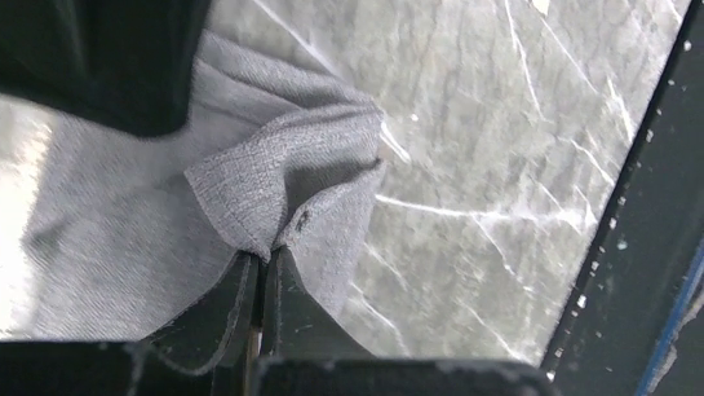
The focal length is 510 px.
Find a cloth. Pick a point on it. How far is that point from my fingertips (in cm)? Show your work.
Where the fingertips would meet: at (268, 257), depth ≈ 14.9 cm
Cloth: at (140, 223), depth ≈ 15.5 cm
Forward = object depth − fingertip depth = 15.5 − 14.9 = 0.6 cm
Right of the fingertips ≈ -4.0 cm
Down from the fingertips ≈ -1.0 cm
Distance = √(forward² + right² + down²) = √(0.6² + (-4.0)² + (-1.0)²) = 4.2 cm
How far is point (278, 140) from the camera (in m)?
0.143
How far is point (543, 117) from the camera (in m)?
0.205
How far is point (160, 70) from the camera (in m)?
0.110
